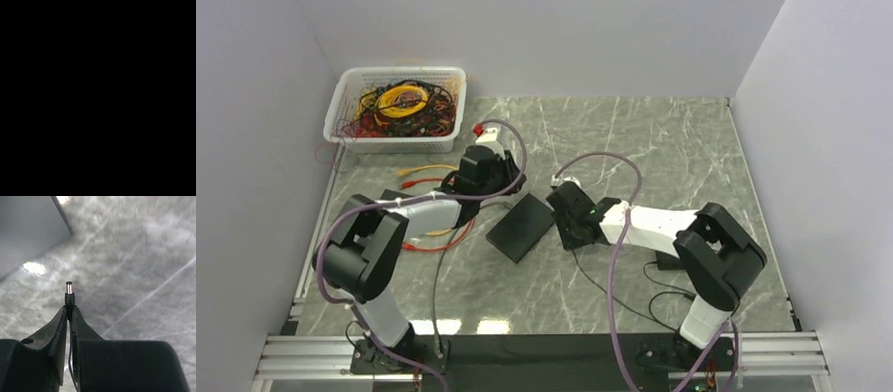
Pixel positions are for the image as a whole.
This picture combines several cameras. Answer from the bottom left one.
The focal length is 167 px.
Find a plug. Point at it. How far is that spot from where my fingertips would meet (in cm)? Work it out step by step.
Where the fingertips would meet: at (69, 311), depth ≈ 14.9 cm
Plug: at (69, 291), depth ≈ 14.3 cm
Ahead = object depth - fingertip depth = 14.3 - 14.9 = -0.6 cm
Right of the fingertips ≈ 0.0 cm
Down from the fingertips ≈ -1.8 cm
Straight-line distance = √(ahead² + right² + down²) = √((-0.6)² + 0.0² + (-1.8)²) = 1.9 cm
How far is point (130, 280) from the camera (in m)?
0.146
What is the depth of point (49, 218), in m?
0.113
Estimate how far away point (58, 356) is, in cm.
8.4
